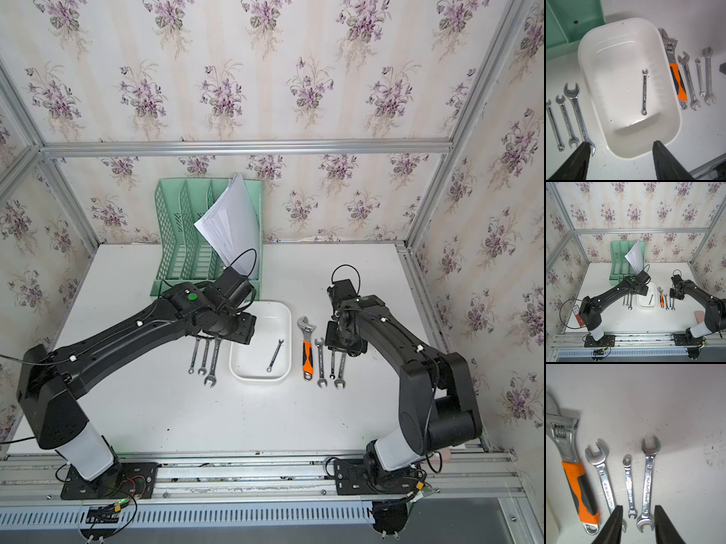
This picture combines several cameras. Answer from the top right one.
the storage box near (x=615, y=44) lateral position vs fingertips ... 1.8 cm to the left
forward gap from fingertips along the approach axis to the storage box near (x=615, y=44) ... 20.6 cm
wrist frame vert delta from the gripper's centerline to the storage box near (x=615, y=44) ... 6.7 cm up
